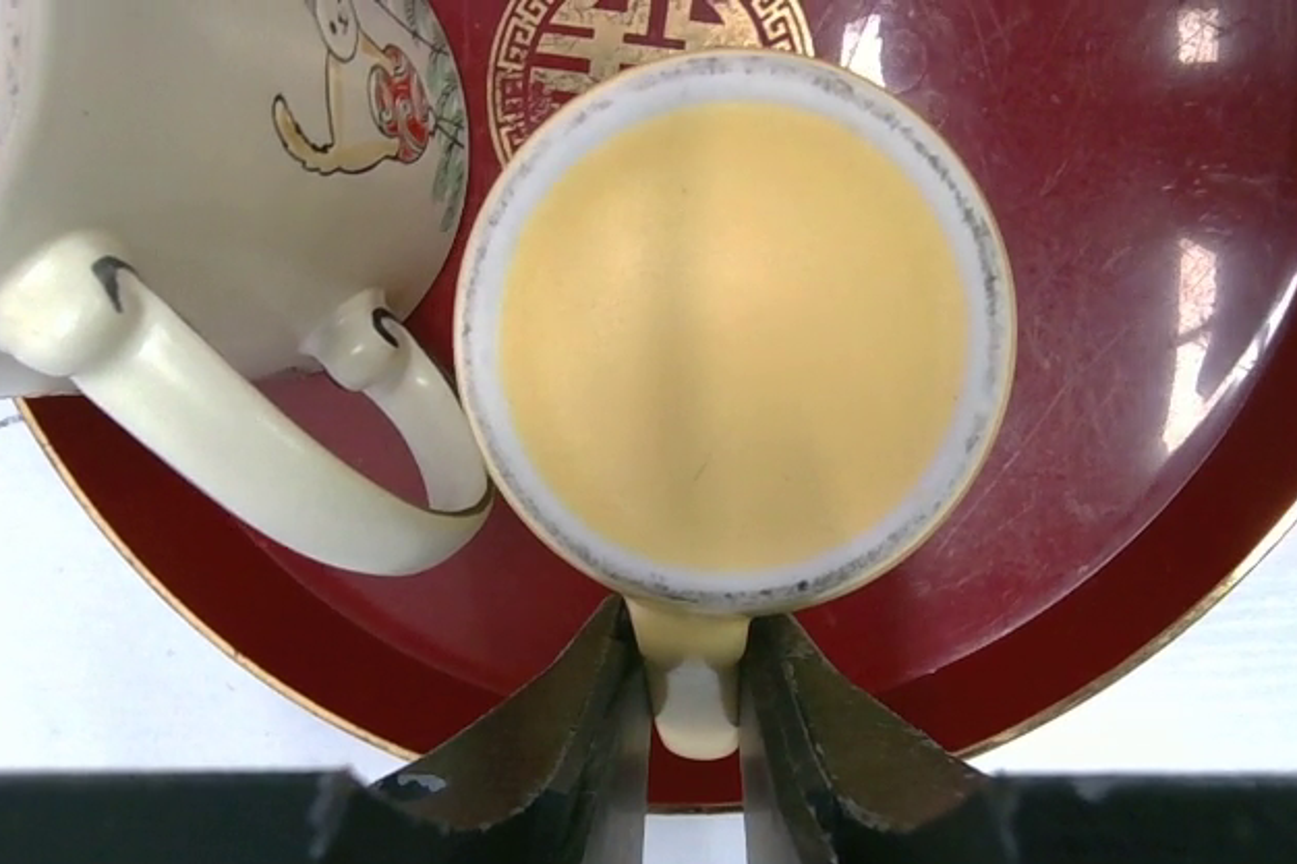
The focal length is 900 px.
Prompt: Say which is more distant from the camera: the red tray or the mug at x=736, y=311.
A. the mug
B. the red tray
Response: B

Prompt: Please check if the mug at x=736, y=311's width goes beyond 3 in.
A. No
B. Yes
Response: A

